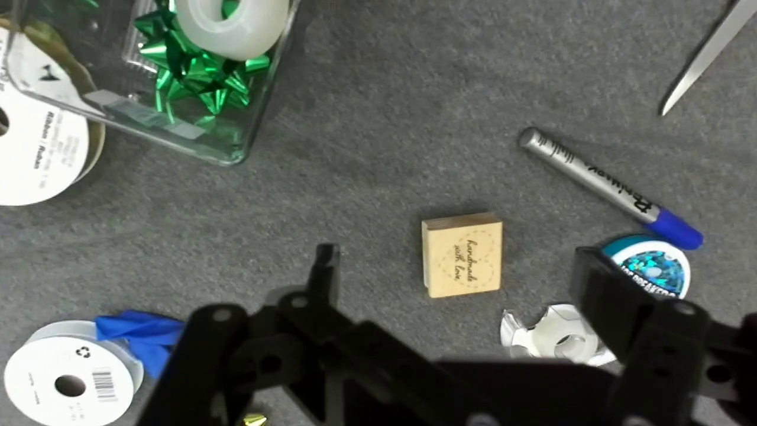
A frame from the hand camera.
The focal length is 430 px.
Input: I'm curious how wide the brown block seen at (461, 237) is.
Output: About 5.3 cm.
Input: Hey, which is nearer the camera, the blue-capped marker seen at (653, 215) or the tape roll seen at (238, 37)?
Output: The tape roll.
Input: The brown block seen at (461, 237) — depth?
Output: About 28.8 cm.
Input: Let me know the depth of the gray cloth seen at (419, 80).
Output: About 27.1 cm.
